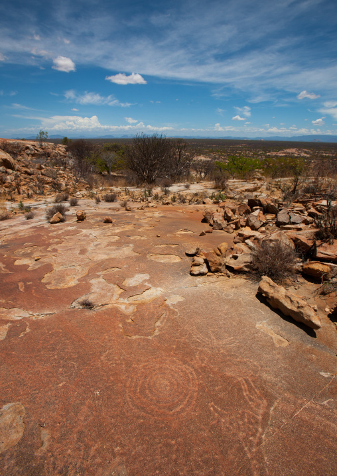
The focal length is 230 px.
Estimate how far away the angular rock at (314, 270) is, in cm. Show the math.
Opposite edges: (302, 264), (329, 274)
Real span: about 37.1 cm
Span in the image = sqrt((329 - 302)^2 + (274 - 264)^2) = 29 px
Distance from the camera = focal length * real span / span in the image = 230 * 37.1 / 29 = 294.2 cm
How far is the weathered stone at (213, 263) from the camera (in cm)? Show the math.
Opposite edges: (205, 258), (225, 258)
Real span: about 27.5 cm
Span in the image = 225 - 205 = 20 px
Distance from the camera = focal length * real span / span in the image = 230 * 27.5 / 20 = 316.2 cm
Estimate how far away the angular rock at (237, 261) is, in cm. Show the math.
Opposite edges: (225, 262), (252, 262)
Real span: about 37.5 cm
Span in the image = 252 - 225 = 27 px
Distance from the camera = focal length * real span / span in the image = 230 * 37.5 / 27 = 319.4 cm
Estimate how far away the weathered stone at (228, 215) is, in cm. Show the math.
Opposite edges: (228, 207), (228, 221)
Real span: about 36.3 cm
Span in the image = 221 - 207 = 14 px
Distance from the camera = focal length * real span / span in the image = 230 * 36.3 / 14 = 596.4 cm
